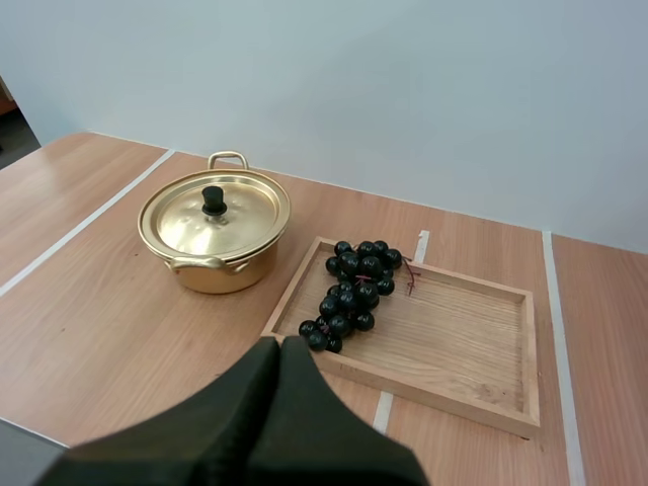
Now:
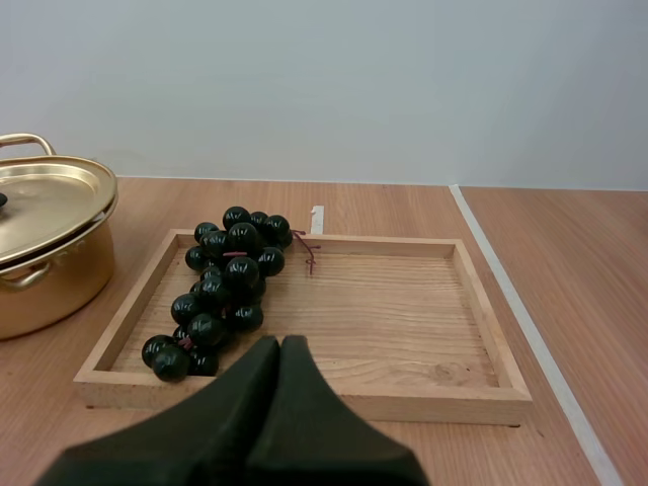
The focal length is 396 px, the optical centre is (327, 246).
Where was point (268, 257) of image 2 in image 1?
[384, 284]
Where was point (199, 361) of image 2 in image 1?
[332, 343]
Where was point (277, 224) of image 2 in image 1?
[394, 256]
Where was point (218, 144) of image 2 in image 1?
[356, 164]
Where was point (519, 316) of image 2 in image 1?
[560, 364]
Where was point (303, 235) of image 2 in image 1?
[409, 262]
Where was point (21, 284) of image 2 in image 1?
[236, 270]
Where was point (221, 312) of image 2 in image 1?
[348, 314]
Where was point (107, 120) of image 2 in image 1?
[279, 135]
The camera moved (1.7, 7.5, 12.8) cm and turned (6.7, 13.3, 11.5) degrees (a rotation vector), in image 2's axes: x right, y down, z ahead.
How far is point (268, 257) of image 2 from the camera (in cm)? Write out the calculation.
Same point in image 1: (384, 284)
Lens distortion: small
Corrected for the turn = (384, 284) rotated by (-6.7, -13.3, -11.5) degrees = (303, 328)
Parallax in y = 328 - 257 = 71 px
Pixels from centre = 328 - 246 = 82 px
Depth = (focal length * move down - pixels from centre * move ahead) / parallax = (396 * 7.5 - 82 * 12.8) / 71 = (2970 - 1049.6) / 71 = 1920.4 / 71 = 27.0 cm
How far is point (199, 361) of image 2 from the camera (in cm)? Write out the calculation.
Same point in image 1: (332, 343)
Lens distortion: small
Corrected for the turn = (332, 343) rotated by (-6.7, -13.3, -11.5) degrees = (263, 402)
Parallax in x = 263 - 199 = 64 px
Pixels from centre = 263 - 327 = -64 px
Depth = (focal length * move right - pixels from centre * move ahead) / parallax = (396 * 1.7 - (-64) * 12.8) / 64 = (673.2 - (-819.2)) / 64 = 1492.4 / 64 = 23.3 cm
